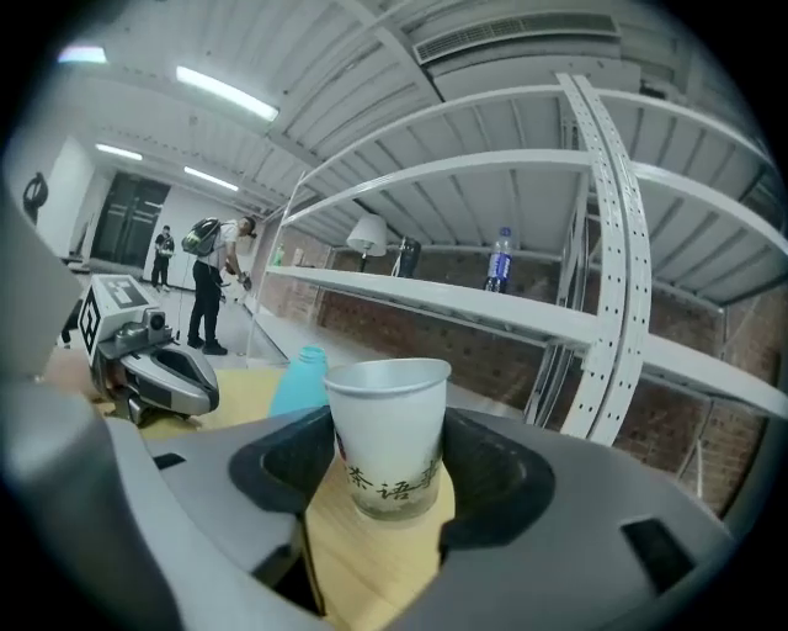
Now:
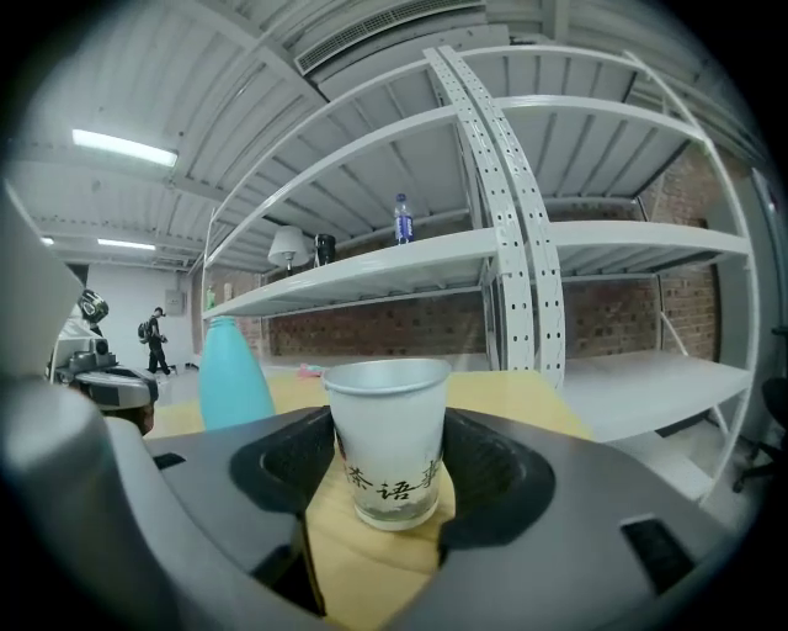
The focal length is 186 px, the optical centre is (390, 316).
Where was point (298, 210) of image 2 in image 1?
[390, 203]
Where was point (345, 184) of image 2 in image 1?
[447, 193]
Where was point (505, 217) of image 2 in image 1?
[612, 310]
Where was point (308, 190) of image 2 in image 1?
[408, 188]
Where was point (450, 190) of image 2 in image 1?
[550, 233]
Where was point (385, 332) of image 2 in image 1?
[433, 348]
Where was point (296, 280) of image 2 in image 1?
[369, 278]
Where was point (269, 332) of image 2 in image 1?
[321, 302]
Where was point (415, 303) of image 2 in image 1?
[473, 333]
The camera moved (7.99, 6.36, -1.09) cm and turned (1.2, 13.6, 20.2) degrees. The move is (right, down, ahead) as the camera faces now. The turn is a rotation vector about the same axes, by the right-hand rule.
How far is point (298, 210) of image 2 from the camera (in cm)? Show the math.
Same point in image 1: (390, 203)
Lens distortion: too large to triangulate
Depth by eye ≈ 78.0 cm
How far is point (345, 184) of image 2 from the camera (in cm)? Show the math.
Same point in image 1: (447, 193)
Lens distortion: too large to triangulate
Depth by eye ≈ 67.1 cm
